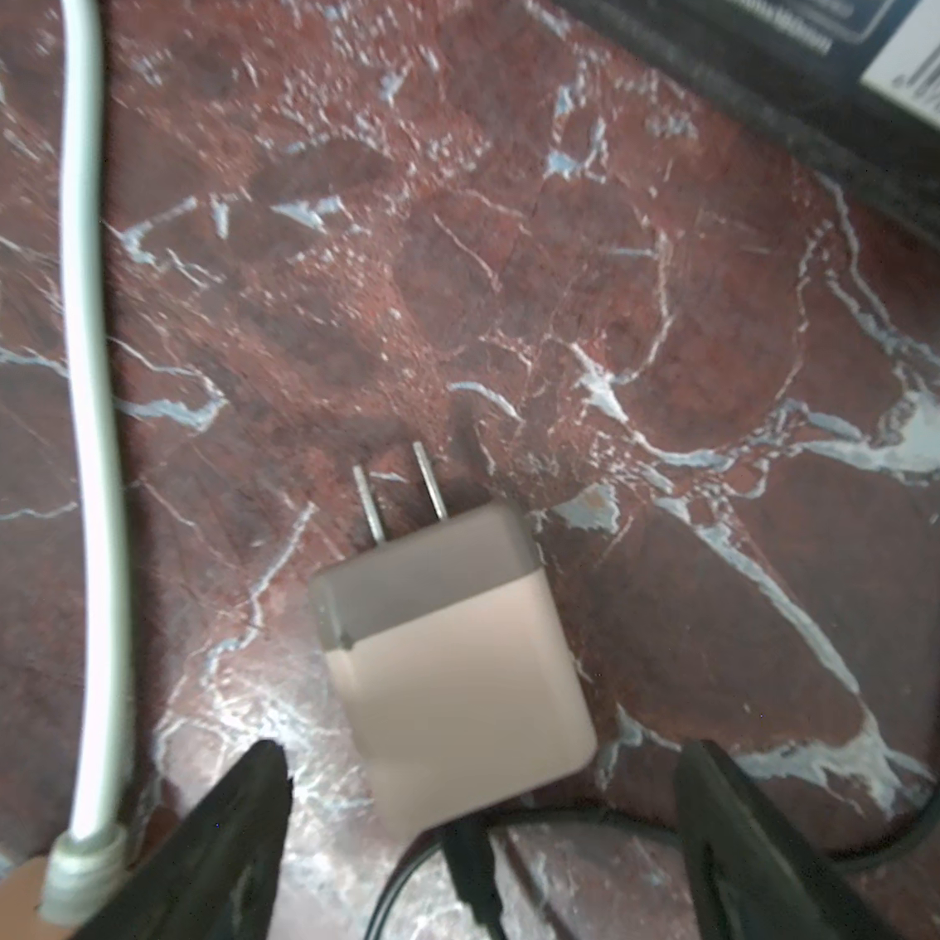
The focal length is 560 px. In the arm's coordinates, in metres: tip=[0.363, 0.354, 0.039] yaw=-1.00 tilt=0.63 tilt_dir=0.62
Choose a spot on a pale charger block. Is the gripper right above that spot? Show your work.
Pale charger block: at (447, 650)
Spot straight below the gripper: (484, 765)
Offset right in the image: about -0.006 m
Offset up in the image: about 0.018 m
Image right, in the arm's axes = (cos(yaw), sin(yaw)) = (cos(-1.00), sin(-1.00)) = (0.540, -0.841)
Image up, in the arm's axes = (-sin(yaw), cos(yaw)) = (0.841, 0.540)
Move = offset right * image right + offset up * image up = -0.006 * (0.540, -0.841) + 0.018 * (0.841, 0.540) = (0.012, 0.015) m
Target = tip + move = (0.363, 0.354) + (0.012, 0.015) = (0.375, 0.369) m
Length of the move = sqrt(0.012^2 + 0.015^2) = 0.019 m
Lined up (within 0.02 m)? 0.019 < 0.02, so yes
